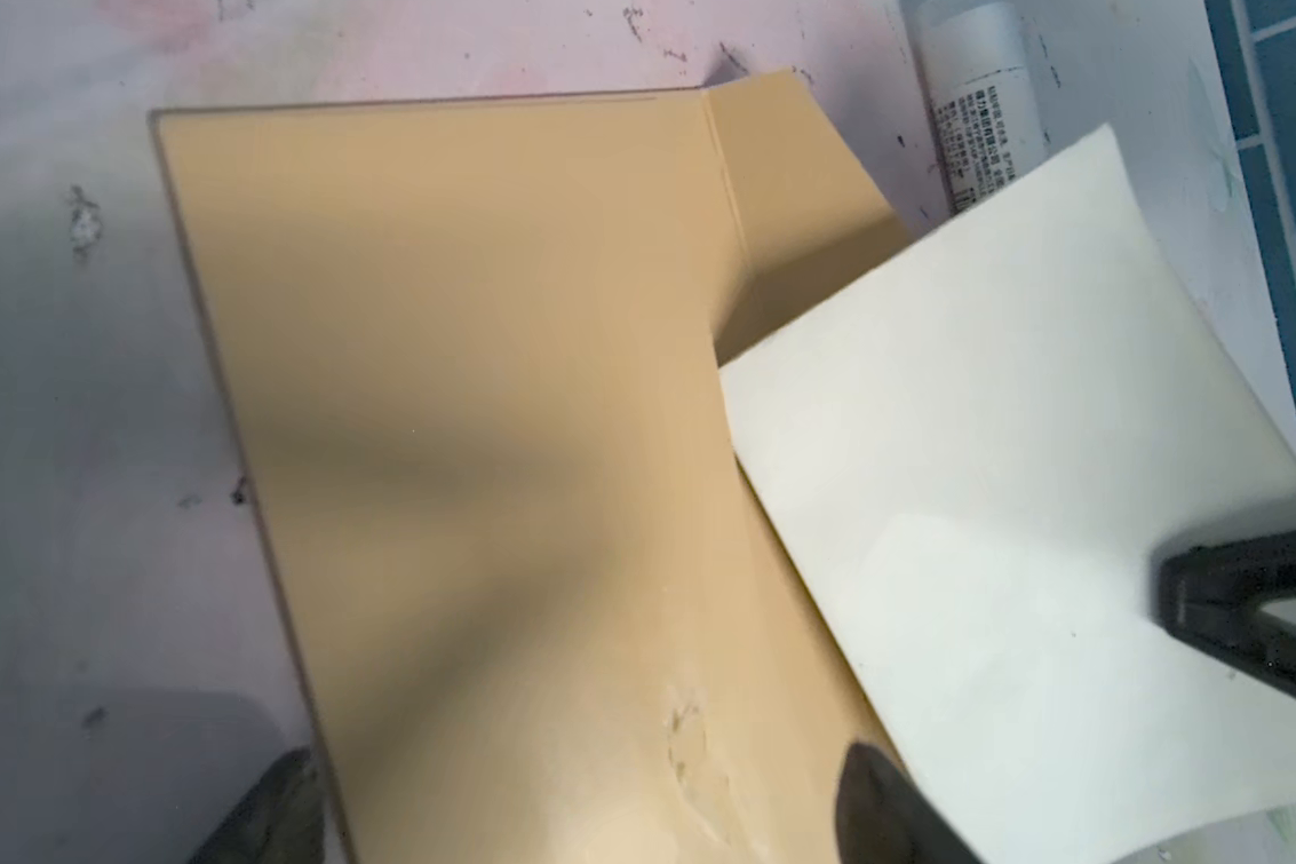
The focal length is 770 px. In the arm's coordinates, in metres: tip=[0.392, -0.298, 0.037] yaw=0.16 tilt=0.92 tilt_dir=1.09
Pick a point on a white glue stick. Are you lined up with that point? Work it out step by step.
White glue stick: pixel (972, 56)
Going straight down, the gripper lands at: (466, 744)
Gap right in the picture ≈ 0.144 m
Gap up in the picture ≈ 0.147 m
Picture right, in the arm's axes = (cos(yaw), sin(yaw)) = (cos(0.16), sin(0.16)) = (0.987, 0.159)
Picture up, in the arm's axes = (-sin(yaw), cos(yaw)) = (-0.159, 0.987)
Move = gap right × picture right + gap up × picture up = 0.144 × (0.987, 0.159) + 0.147 × (-0.159, 0.987) = (0.119, 0.168) m
Goal = tip + move = (0.392, -0.298) + (0.119, 0.168) = (0.511, -0.130) m
Distance to move = √(0.119² + 0.168²) = 0.206 m
Lined up (within 0.02 m)? 0.206 ≥ 0.02, so no
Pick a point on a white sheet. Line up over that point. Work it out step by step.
White sheet: pixel (995, 428)
Going straight down, the gripper lands at: (466, 744)
Gap right in the picture ≈ 0.106 m
Gap up in the picture ≈ 0.047 m
Picture right, in the arm's axes = (cos(yaw), sin(yaw)) = (cos(0.16), sin(0.16)) = (0.987, 0.159)
Picture up, in the arm's axes = (-sin(yaw), cos(yaw)) = (-0.159, 0.987)
Move = gap right × picture right + gap up × picture up = 0.106 × (0.987, 0.159) + 0.047 × (-0.159, 0.987) = (0.097, 0.063) m
Goal = tip + move = (0.392, -0.298) + (0.097, 0.063) = (0.489, -0.235) m
Distance to move = √(0.097² + 0.063²) = 0.116 m
Lined up already (within 0.02 m)? 0.116 ≥ 0.02, so no
